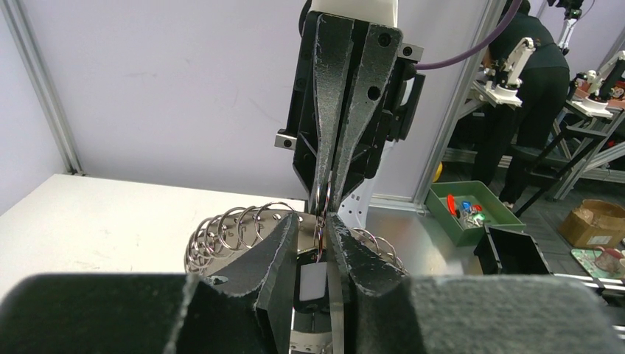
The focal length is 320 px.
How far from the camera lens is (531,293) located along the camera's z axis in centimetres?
3.2

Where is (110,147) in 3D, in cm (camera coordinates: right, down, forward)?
(-57.5, -9.0, 88.4)

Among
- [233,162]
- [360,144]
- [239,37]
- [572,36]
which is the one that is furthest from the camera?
[572,36]

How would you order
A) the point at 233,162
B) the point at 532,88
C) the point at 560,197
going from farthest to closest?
the point at 560,197, the point at 532,88, the point at 233,162

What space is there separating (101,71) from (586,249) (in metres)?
2.800

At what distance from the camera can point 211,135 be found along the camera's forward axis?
851mm

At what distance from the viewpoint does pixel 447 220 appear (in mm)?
849

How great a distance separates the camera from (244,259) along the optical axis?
9.1 cm

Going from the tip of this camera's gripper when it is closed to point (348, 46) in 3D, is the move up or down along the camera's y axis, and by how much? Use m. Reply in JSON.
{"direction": "up", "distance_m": 0.097}

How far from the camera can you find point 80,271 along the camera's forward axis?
2.064 feet

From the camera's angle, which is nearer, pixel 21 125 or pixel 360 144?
pixel 360 144

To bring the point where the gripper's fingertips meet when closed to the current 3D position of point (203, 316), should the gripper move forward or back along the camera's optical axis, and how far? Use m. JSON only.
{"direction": "back", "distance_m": 0.115}

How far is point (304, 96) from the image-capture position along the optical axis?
22.6 centimetres

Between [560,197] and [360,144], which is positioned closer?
[360,144]

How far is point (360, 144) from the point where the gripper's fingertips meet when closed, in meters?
0.086

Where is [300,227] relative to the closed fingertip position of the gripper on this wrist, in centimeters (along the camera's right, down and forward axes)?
(-0.6, 0.5, 0.7)

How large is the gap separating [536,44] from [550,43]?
73mm

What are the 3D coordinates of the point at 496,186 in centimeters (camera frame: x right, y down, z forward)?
(137.2, 5.1, 242.1)

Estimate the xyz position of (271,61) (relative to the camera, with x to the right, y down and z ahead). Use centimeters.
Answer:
(-10.4, -27.5, 74.1)

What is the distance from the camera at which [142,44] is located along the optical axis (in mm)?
728

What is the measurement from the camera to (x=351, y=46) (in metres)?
0.189

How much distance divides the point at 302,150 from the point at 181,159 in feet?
2.537

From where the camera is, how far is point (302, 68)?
21.1 centimetres

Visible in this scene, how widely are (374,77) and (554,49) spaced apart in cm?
209.0

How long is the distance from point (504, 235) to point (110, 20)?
103.4 centimetres

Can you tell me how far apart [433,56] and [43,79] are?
924 mm

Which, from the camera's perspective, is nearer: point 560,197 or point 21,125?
point 21,125
